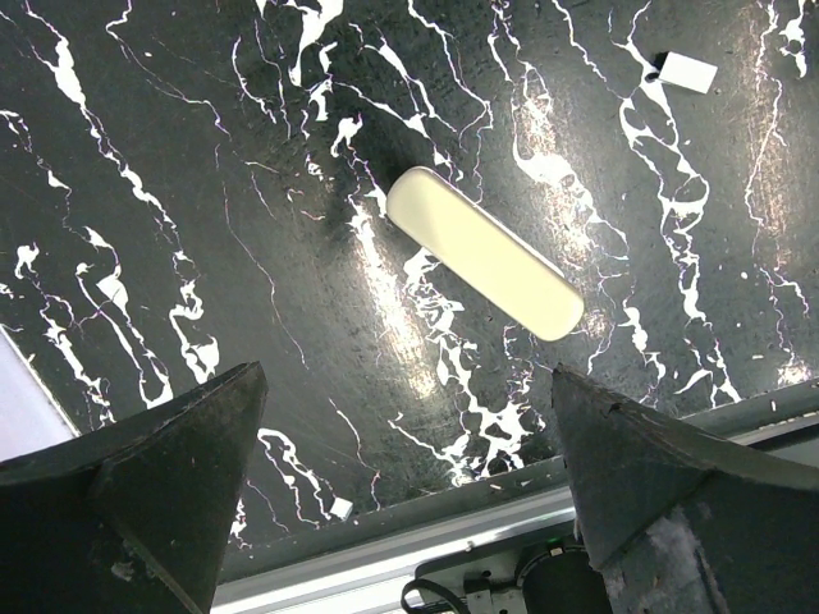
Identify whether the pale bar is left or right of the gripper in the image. Right
